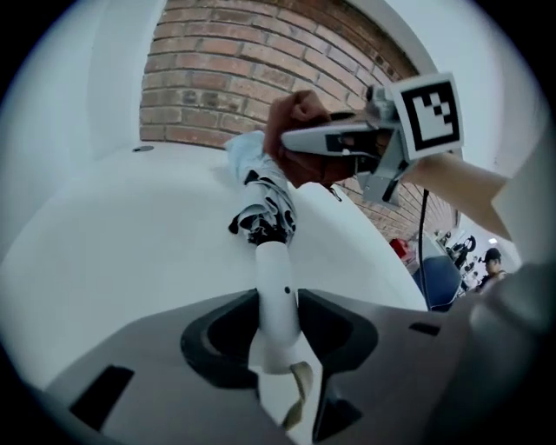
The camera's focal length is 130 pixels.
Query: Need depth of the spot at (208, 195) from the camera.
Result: 203mm
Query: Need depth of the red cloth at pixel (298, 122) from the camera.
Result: 131mm
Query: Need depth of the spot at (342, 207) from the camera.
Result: 377mm
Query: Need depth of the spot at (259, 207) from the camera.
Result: 136mm
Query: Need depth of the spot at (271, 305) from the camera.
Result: 98mm
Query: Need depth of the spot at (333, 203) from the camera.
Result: 371mm
